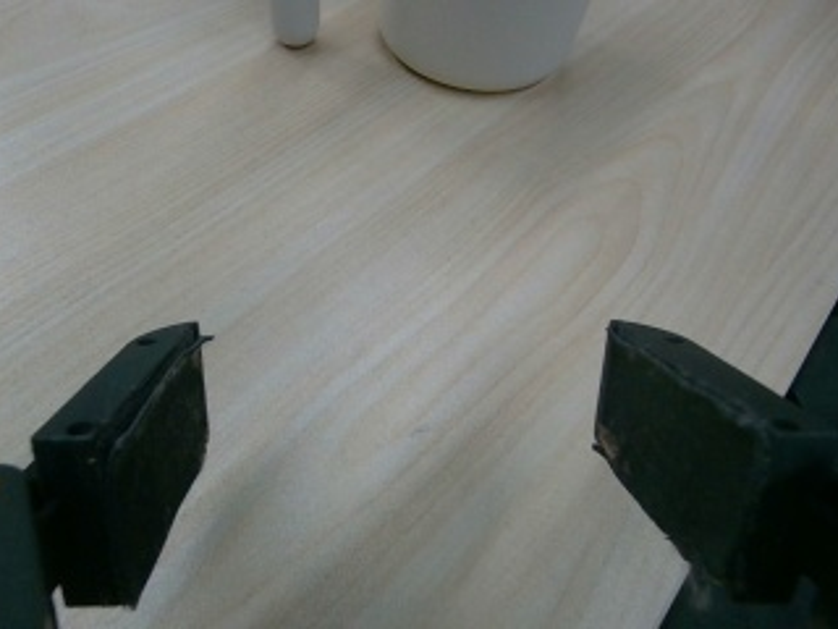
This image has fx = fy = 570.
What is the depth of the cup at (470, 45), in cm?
19.5
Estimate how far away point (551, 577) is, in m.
0.114
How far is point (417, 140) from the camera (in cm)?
18.5
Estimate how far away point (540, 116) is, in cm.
19.6
